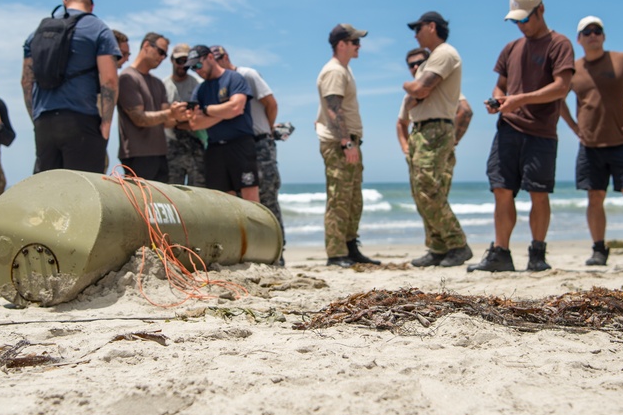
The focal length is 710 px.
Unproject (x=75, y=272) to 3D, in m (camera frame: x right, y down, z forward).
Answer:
(-1.14, 0.31, 3.46)

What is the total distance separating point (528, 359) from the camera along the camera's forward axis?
247 centimetres

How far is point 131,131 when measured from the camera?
5.75 meters

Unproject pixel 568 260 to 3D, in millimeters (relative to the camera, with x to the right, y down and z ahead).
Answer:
(2651, 544, 7357)

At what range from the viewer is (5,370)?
7.69ft

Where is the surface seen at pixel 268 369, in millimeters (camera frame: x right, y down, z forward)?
(-136, 511, 2276)

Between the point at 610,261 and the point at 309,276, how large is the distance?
11.5 ft

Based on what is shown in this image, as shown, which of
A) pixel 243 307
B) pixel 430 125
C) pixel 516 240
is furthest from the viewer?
pixel 516 240

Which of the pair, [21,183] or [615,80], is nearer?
[21,183]

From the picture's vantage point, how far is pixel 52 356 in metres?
2.47

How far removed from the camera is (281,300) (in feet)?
12.4

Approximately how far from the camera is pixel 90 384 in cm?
214

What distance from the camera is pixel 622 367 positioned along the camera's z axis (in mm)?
2379

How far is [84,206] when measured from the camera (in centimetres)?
350

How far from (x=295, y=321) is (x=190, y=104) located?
10.0ft

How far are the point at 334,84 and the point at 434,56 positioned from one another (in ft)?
2.95

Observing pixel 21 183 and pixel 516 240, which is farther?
pixel 516 240

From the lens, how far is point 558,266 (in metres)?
6.37

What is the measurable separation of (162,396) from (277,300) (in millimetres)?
1761

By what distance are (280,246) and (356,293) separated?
1652 millimetres

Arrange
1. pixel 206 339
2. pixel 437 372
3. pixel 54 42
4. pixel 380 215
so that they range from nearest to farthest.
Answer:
pixel 437 372
pixel 206 339
pixel 54 42
pixel 380 215

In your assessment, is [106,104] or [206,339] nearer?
[206,339]

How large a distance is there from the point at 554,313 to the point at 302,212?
20.6 m
